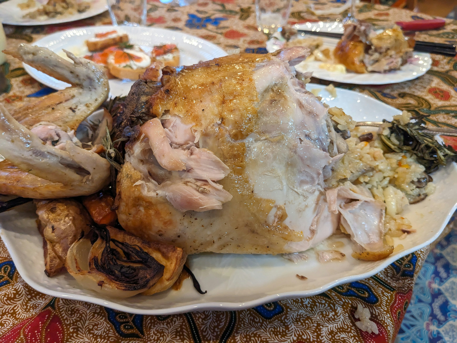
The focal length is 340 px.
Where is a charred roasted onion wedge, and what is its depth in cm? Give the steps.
Location: (123, 263)
Edge pixels: (67, 257), (181, 268)
Size in pixels = sqrt((181 - 67)^2 + (268 - 257)^2) = 115 px
Physical size ≈ 7.4 cm
Distance from the camera = focal length * physical size / size in pixels = 340 * 7.4 / 115 = 21.9 cm
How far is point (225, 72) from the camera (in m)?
0.239
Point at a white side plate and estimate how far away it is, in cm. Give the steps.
Location: (136, 36)
Edge pixels: (22, 63), (222, 50)
Size in pixels = sqrt((222 - 22)^2 + (63 - 50)^2) = 200 px
Physical size ≈ 29.6 cm
Distance from the camera = focal length * physical size / size in pixels = 340 * 29.6 / 200 = 50.3 cm
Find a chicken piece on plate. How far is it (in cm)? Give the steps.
Location: (231, 160)
Edge pixels: (121, 223), (324, 107)
Size in pixels = sqrt((324 - 121)^2 + (223 - 107)^2) = 234 px
Physical size ≈ 15.8 cm
Distance from the camera = focal length * physical size / size in pixels = 340 * 15.8 / 234 = 23.0 cm
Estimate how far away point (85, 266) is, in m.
0.222
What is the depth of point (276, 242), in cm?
23.9
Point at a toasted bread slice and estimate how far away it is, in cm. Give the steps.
Location: (106, 42)
Edge pixels: (87, 46), (128, 37)
Size in pixels = sqrt((128 - 87)^2 + (46 - 37)^2) = 42 px
Physical size ≈ 6.0 cm
Distance from the camera = focal length * physical size / size in pixels = 340 * 6.0 / 42 = 48.6 cm
